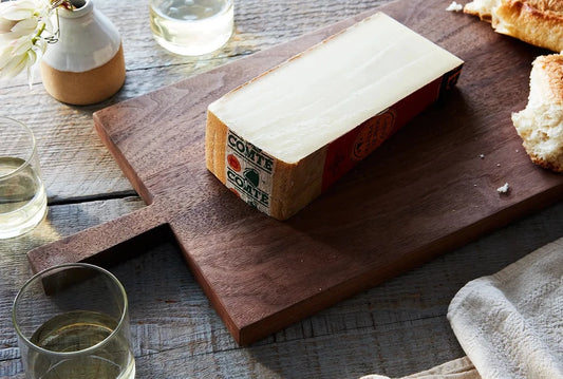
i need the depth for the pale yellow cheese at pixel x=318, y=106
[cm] roughly 90.0 cm
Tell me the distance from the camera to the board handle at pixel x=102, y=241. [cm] roughly 87.9 cm
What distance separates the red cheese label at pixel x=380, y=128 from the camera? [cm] roughly 92.7 cm
